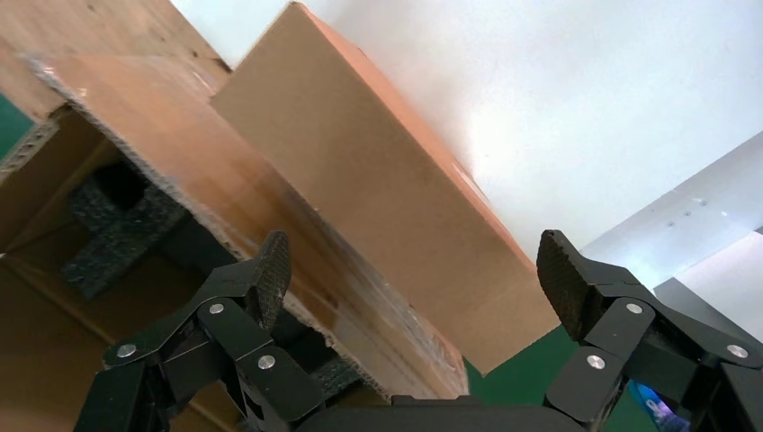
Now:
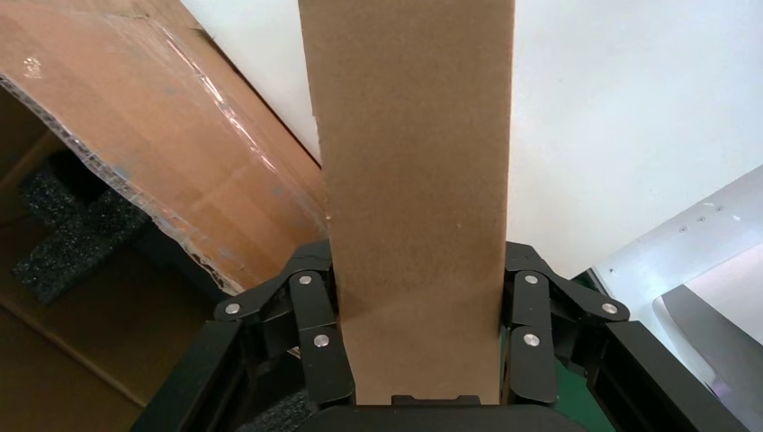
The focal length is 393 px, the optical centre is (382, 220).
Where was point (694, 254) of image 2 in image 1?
[683, 247]
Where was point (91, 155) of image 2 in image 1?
[151, 169]
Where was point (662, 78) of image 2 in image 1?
[622, 88]
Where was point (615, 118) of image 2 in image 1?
[583, 124]
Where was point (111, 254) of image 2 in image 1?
[144, 254]
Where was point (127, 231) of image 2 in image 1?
[158, 234]
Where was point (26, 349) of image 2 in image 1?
[74, 338]
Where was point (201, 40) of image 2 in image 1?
[219, 68]
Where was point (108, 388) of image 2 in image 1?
hidden
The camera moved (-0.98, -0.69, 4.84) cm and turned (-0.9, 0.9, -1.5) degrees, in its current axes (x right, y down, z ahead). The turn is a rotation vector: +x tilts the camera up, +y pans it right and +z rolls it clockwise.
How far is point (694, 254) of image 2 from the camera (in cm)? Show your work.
Match in image 1: (683, 247)
Lens distortion: small
Corrected for the turn = (683, 247) rotated by (0.9, -0.9, 1.5) degrees = (672, 248)
Shift in x = 672 - 694 = -22 px
Pixels from centre = 672 - 382 = 290 px
Depth = (focal length × move right - pixels from centre × move ahead) / shift = (393 × (-0.98) - 290 × 4.84) / (-22) = (-385.14 - 1403.6) / (-22) = -1788.74 / (-22) = 81.3 cm
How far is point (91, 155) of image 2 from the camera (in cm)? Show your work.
Match in image 1: (151, 169)
Lens distortion: small
Corrected for the turn = (151, 169) rotated by (0.9, -0.9, 1.5) degrees = (144, 156)
Shift in x = 144 - 91 = 53 px
Pixels from centre = 144 - 382 = -238 px
Depth = (focal length × move right - pixels from centre × move ahead) / shift = (393 × (-0.98) - (-238) × 4.84) / 53 = (-385.14 - (-1151.92)) / 53 = 766.78 / 53 = 14.5 cm
